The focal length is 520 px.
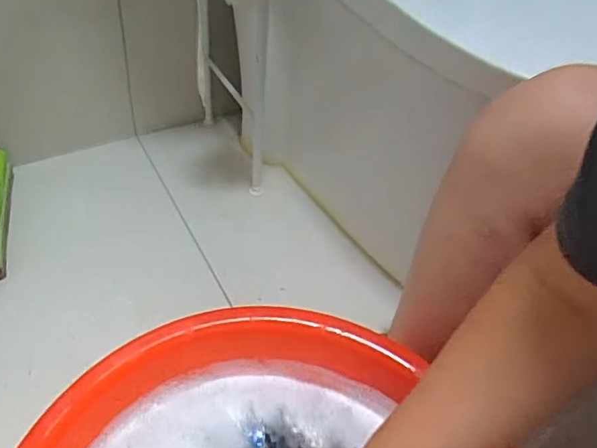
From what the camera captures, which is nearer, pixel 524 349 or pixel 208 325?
pixel 524 349

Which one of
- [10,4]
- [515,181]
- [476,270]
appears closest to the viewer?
[515,181]

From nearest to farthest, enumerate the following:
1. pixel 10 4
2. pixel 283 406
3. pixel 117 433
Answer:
pixel 117 433 < pixel 283 406 < pixel 10 4

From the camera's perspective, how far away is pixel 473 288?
0.482 m

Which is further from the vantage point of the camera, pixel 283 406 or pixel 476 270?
pixel 283 406

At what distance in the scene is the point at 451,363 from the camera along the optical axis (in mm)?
395

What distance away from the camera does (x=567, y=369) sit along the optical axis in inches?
13.83

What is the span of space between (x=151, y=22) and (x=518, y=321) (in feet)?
3.465

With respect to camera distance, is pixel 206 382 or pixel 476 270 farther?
pixel 206 382

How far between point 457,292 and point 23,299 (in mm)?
669

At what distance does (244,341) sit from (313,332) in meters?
0.075

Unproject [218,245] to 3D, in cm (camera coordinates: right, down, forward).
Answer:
(-14.3, 3.6, 92.0)

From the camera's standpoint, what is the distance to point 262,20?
2.291ft

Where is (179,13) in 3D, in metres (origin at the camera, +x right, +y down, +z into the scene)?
(-0.269, -0.477, 1.136)

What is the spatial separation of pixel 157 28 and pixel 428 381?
3.428ft

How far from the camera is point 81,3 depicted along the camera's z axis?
1.022m

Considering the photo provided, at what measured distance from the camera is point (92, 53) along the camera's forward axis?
119.6 cm

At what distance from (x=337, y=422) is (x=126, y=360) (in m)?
0.230

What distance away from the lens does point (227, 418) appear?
22.15 inches

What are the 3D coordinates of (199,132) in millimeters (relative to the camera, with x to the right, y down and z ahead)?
(-225, -205, 1148)

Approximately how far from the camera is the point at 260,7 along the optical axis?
668 millimetres

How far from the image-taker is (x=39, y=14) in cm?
100.6

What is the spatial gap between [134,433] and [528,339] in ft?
1.265
